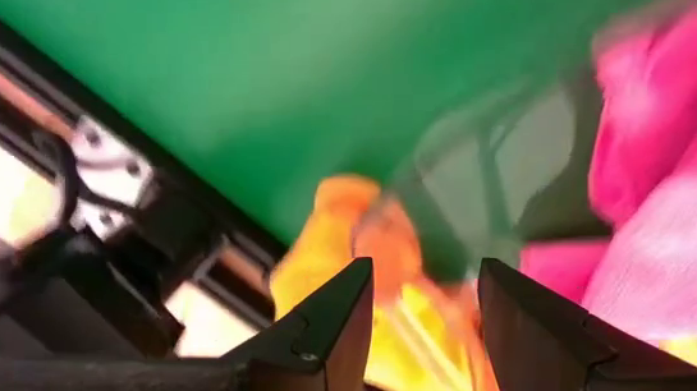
**The pink towel at (x=679, y=215) and the orange towel at (x=348, y=233): how much farther off is the second one?**
7.6 centimetres

**Straight-line distance, the orange towel at (x=348, y=233) to the pink towel at (x=679, y=215)?**
16.2 centimetres

**The surface at (x=423, y=312) or the surface at (x=133, y=211): which one is nearer the camera?**
the surface at (x=423, y=312)

